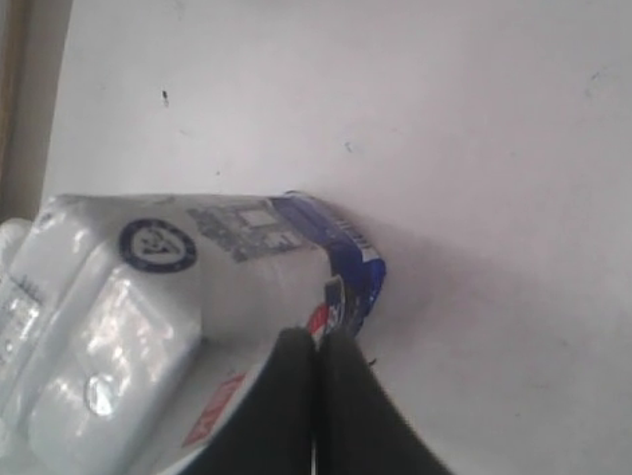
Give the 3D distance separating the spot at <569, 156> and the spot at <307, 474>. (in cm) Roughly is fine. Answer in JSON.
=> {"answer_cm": 13}
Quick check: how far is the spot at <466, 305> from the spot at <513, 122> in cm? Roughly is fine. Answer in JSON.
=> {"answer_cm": 5}
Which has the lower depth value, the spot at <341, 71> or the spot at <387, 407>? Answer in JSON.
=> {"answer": "spot at <387, 407>"}
